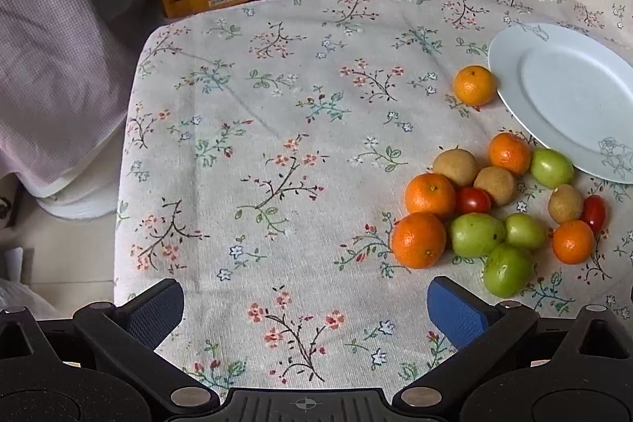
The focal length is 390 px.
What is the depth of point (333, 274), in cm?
22.9
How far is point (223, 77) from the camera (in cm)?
33.7
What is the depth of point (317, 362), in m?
0.200
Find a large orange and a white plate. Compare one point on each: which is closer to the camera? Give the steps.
Large orange: pixel (418, 238), depth: about 21.3 cm
White plate: pixel (585, 105), depth: about 29.0 cm
Depths: 21.3 < 29.0
Answer: large orange
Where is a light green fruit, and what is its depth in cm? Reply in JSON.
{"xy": [474, 233], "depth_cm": 21.4}
